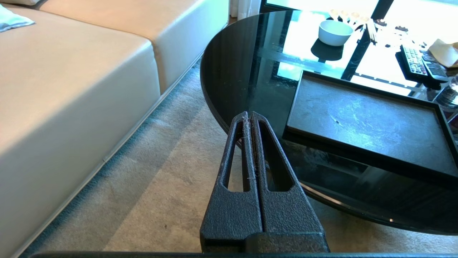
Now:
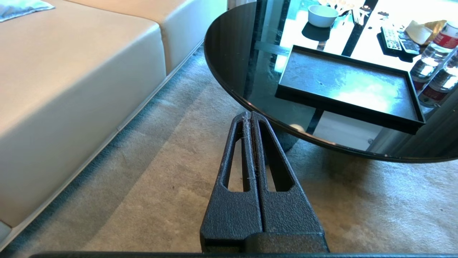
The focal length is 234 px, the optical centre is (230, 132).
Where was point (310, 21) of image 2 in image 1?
[320, 38]
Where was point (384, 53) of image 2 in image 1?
[406, 77]
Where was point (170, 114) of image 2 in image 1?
[164, 136]
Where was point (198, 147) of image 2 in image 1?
[195, 176]
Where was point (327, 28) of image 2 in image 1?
[340, 46]
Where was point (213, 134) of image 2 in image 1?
[212, 161]
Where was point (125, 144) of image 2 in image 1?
[114, 173]
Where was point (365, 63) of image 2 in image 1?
[387, 94]
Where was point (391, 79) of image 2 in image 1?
[420, 115]
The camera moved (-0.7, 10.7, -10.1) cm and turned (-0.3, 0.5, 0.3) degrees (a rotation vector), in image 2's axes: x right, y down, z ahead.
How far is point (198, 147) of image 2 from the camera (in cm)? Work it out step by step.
In image 1: (195, 176)
Lens distortion: small
With the camera's turn undone = (195, 176) rotated by (0.3, -0.5, -0.3) degrees = (193, 175)
Parallax in y = 175 - 147 = 28 px
Pixels from centre = 175 - 132 = 43 px
Depth = (focal length * move down - pixels from centre * move ahead) / parallax = (234 * 10.7 - 43 * (-10.1)) / 28 = (2503.8 - (-434.3)) / 28 = 2938.1 / 28 = 104.9 cm
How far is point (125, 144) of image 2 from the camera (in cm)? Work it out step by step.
In image 1: (114, 173)
Lens distortion: small
With the camera's turn undone = (114, 173) rotated by (0.3, -0.5, -0.3) degrees = (112, 173)
Parallax in y = 173 - 144 = 29 px
Pixels from centre = 173 - 132 = 41 px
Depth = (focal length * move down - pixels from centre * move ahead) / parallax = (234 * 10.7 - 41 * (-10.1)) / 29 = (2503.8 - (-414.1)) / 29 = 2917.9 / 29 = 100.6 cm
